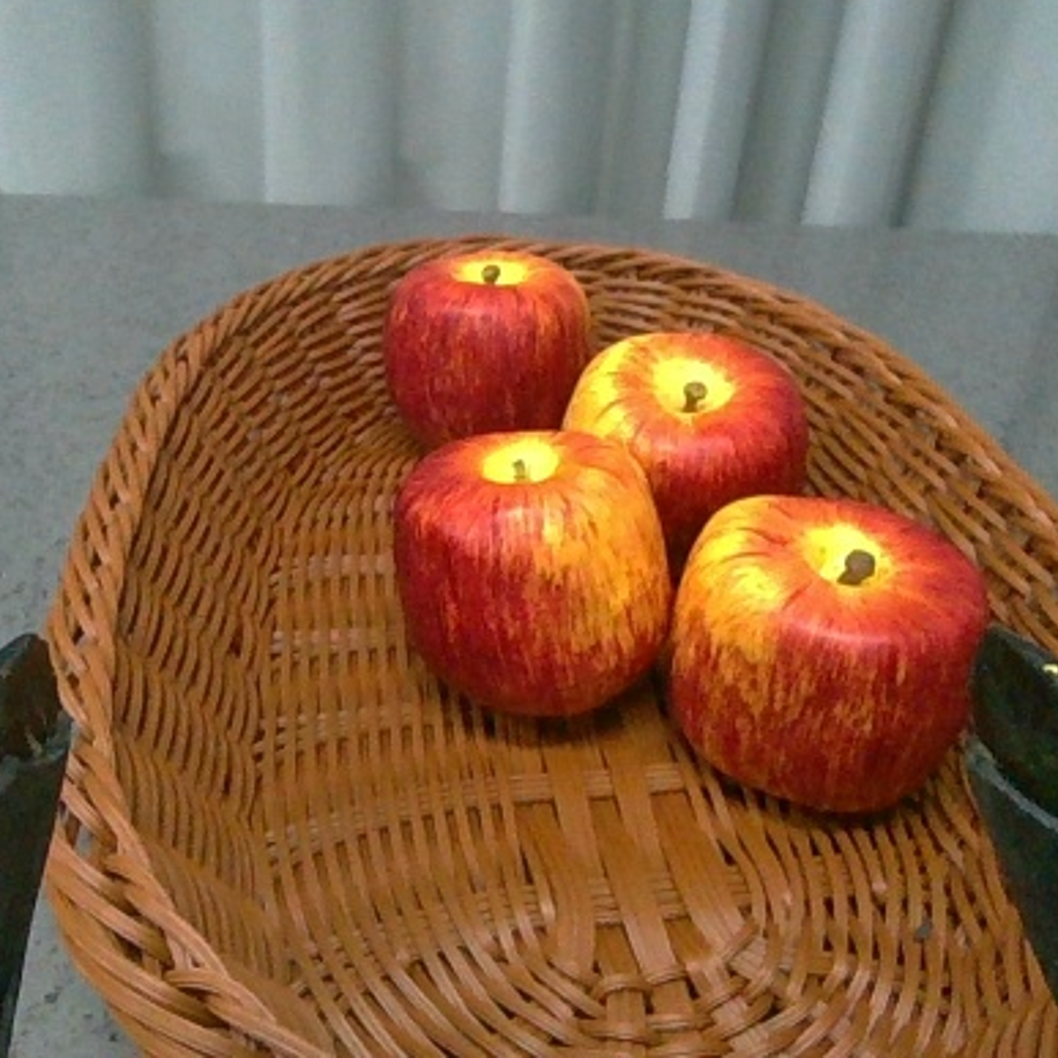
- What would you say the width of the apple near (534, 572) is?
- 6.6 cm
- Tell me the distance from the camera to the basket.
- 24.3 cm
